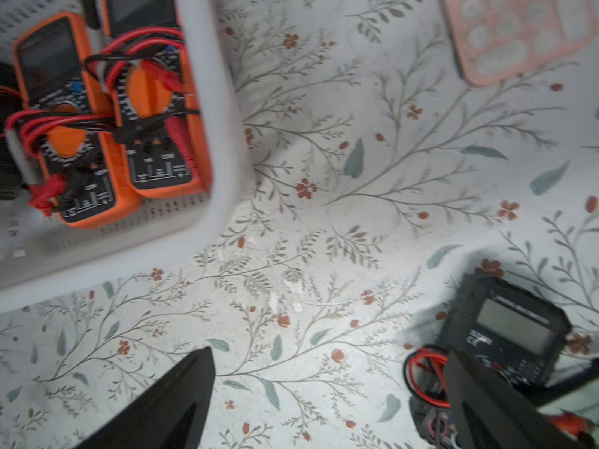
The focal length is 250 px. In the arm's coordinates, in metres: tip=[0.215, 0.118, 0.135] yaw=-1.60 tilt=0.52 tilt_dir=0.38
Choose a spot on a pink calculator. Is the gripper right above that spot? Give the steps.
Pink calculator: at (508, 34)
Spot straight below the gripper: (366, 282)
Gap right in the image ≈ 0.109 m
Gap up in the image ≈ 0.186 m
Image right, in the arm's axes = (cos(yaw), sin(yaw)) = (cos(-1.60), sin(-1.60)) = (-0.029, -1.000)
Image up, in the arm's axes = (-sin(yaw), cos(yaw)) = (1.000, -0.029)
Move = gap right × image right + gap up × image up = 0.109 × (-0.029, -1.000) + 0.186 × (1.000, -0.029) = (0.183, -0.114) m
Target = tip + move = (0.215, 0.118) + (0.183, -0.114) = (0.398, 0.004) m
Distance to move = √(0.183² + (-0.114)²) = 0.216 m
Lined up (within 0.02 m)? 0.216 ≥ 0.02, so no
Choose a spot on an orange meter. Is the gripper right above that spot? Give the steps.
Orange meter: at (79, 155)
Spot straight below the gripper: (366, 282)
Gap right in the image ≈ -0.262 m
Gap up in the image ≈ 0.106 m
Image right, in the arm's axes = (cos(yaw), sin(yaw)) = (cos(-1.60), sin(-1.60)) = (-0.029, -1.000)
Image up, in the arm's axes = (-sin(yaw), cos(yaw)) = (1.000, -0.029)
Move = gap right × image right + gap up × image up = -0.262 × (-0.029, -1.000) + 0.106 × (1.000, -0.029) = (0.114, 0.259) m
Target = tip + move = (0.215, 0.118) + (0.114, 0.259) = (0.329, 0.377) m
Distance to move = √(0.114² + 0.259²) = 0.283 m
Lined up (within 0.02 m)? 0.283 ≥ 0.02, so no
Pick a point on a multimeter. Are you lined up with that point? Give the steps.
Multimeter: at (504, 324)
Spot straight below the gripper: (366, 282)
Gap right in the image ≈ 0.098 m
Gap up in the image ≈ -0.015 m
Image right, in the arm's axes = (cos(yaw), sin(yaw)) = (cos(-1.60), sin(-1.60)) = (-0.029, -1.000)
Image up, in the arm's axes = (-sin(yaw), cos(yaw)) = (1.000, -0.029)
Move = gap right × image right + gap up × image up = 0.098 × (-0.029, -1.000) + (-0.015) × (1.000, -0.029) = (-0.018, -0.098) m
Target = tip + move = (0.215, 0.118) + (-0.018, -0.098) = (0.197, 0.020) m
Distance to move = √((-0.018)² + (-0.098)²) = 0.100 m
Lined up (within 0.02 m)? 0.100 ≥ 0.02, so no
